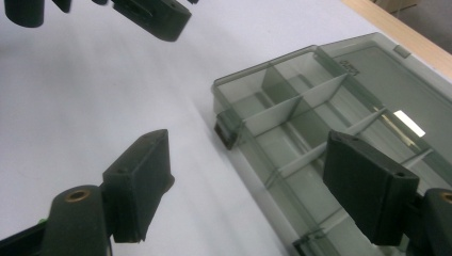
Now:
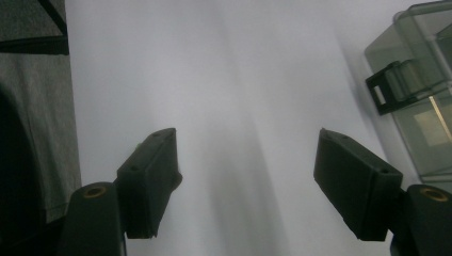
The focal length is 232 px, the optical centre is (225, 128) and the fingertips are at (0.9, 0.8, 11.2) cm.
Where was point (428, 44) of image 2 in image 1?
[231, 106]
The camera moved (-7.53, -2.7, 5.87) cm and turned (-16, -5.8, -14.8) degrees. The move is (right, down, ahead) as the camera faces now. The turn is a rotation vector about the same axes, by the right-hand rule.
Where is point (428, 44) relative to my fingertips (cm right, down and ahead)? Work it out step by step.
Match in image 1: (231, 106)
Lens distortion: small
Without the rotation = (231, 106) rotated by (16, 5.8, 14.8) degrees = (270, 43)
Disparity in x = 270 − 428 = -158 px
Pixels from centre = 270 − 225 = 45 px
Depth = (focal length × move right − pixels from centre × move ahead) ÷ disparity = (232 × (-7.53) − 45 × 5.87) ÷ (-158) = (-1746.96 − 264.15) ÷ (-158) = -2011.11 ÷ (-158) = 12.7 cm
Right of the camera = (x − centre x) × depth ÷ focal length = (428 − 225) × 12.7 ÷ 232 = 11.1 cm
Down from the camera = (y − centre y) × depth ÷ focal length = (44 − 128) × 12.7 ÷ 232 = -4.6 cm
From the fingertips = (right, down, depth) − fingertips = (11.1, -4.6, 12.7) − (0.9, 0.8, 11.2) = (10.2, -5.4, 1.5) cm
Between the fingers? no
